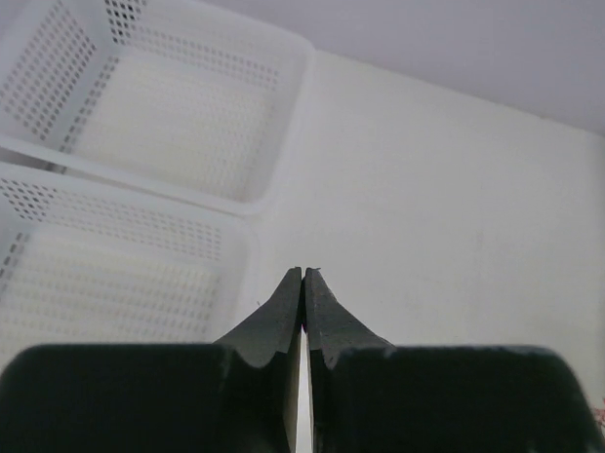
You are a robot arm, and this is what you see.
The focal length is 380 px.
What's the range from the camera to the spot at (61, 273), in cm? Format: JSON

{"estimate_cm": 46.8}

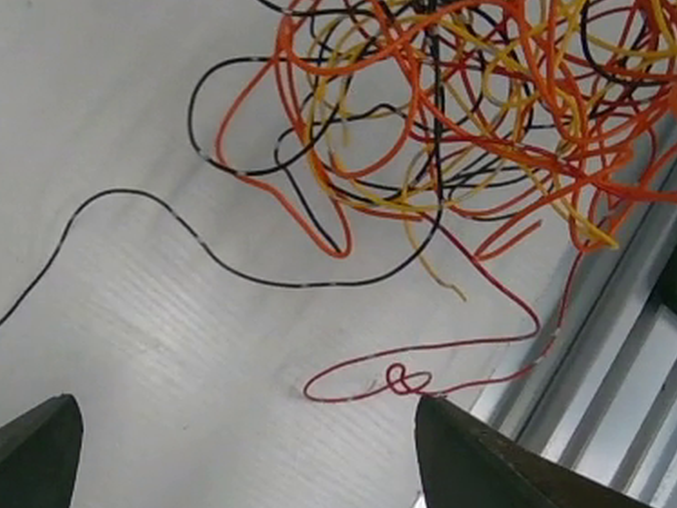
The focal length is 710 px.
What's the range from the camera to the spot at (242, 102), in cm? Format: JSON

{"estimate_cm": 32.1}

